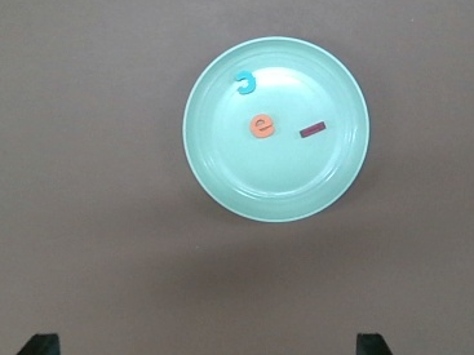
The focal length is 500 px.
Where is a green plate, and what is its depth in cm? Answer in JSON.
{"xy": [279, 176], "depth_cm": 55.5}
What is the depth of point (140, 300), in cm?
58.3
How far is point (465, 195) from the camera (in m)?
0.562
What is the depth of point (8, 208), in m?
0.571
